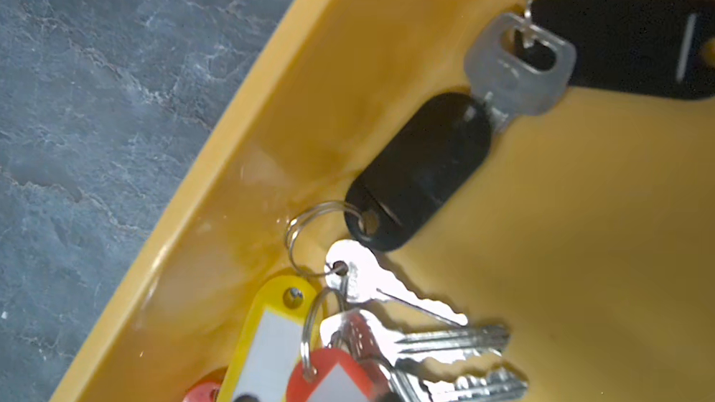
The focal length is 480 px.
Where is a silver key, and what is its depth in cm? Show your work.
Position in the image: (520, 90)
Edges: (495, 19), (546, 111)
Size in pixels = √((546 − 495)² + (111 − 19)²) = 105 px
Actual size ≈ 2.5 cm
Depth = focal length × actual size / size in pixels = 480 × 2.5 / 105 = 11.4 cm
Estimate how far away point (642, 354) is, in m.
0.117
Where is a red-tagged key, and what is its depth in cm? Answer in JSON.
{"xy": [333, 398], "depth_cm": 12.7}
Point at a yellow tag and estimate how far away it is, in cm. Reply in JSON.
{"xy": [270, 335], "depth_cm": 14.4}
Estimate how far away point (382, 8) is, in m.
0.096
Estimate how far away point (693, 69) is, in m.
0.110
